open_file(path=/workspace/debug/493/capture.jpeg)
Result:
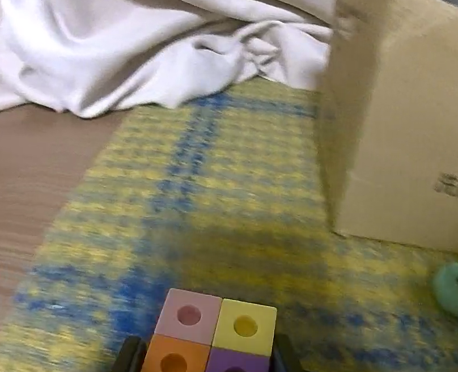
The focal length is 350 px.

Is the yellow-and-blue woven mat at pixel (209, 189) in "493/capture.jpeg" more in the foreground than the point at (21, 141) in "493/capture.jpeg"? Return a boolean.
True
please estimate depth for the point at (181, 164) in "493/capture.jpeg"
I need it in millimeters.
273 mm.
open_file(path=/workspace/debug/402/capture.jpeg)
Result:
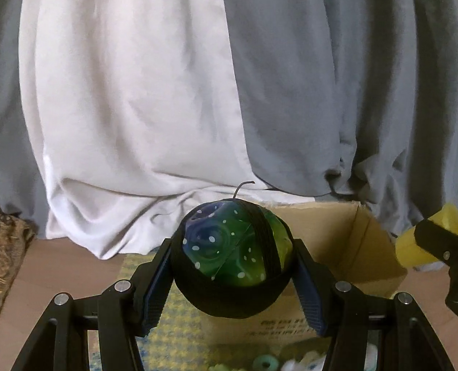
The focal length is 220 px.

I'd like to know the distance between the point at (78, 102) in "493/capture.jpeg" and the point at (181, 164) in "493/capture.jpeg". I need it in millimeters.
152 mm.
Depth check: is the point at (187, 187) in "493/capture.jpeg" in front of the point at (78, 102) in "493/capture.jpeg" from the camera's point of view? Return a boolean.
True
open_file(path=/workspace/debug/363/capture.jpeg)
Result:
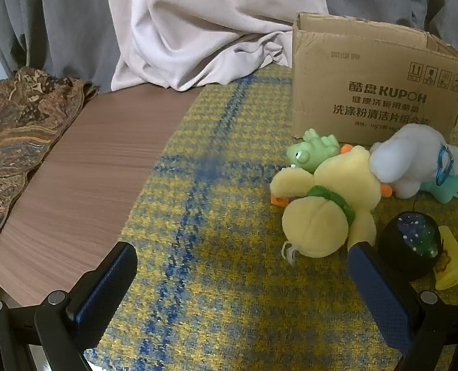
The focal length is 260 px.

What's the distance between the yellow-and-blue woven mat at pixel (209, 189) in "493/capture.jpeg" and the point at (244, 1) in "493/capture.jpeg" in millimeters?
274 mm.
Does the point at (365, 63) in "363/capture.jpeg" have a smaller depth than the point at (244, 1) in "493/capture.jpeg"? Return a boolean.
True
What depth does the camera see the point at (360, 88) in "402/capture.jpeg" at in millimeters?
388 mm.
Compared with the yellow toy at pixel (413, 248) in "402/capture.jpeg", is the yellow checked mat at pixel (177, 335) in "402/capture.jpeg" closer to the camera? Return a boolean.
False
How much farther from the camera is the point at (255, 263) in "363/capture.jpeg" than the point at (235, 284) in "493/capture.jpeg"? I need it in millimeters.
51 mm.
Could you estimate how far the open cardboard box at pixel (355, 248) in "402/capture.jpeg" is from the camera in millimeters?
306 mm.
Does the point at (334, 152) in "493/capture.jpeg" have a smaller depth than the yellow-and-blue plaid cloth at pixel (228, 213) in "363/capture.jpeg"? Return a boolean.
True
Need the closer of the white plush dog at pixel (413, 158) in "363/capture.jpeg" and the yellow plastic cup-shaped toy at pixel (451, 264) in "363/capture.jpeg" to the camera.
The yellow plastic cup-shaped toy.
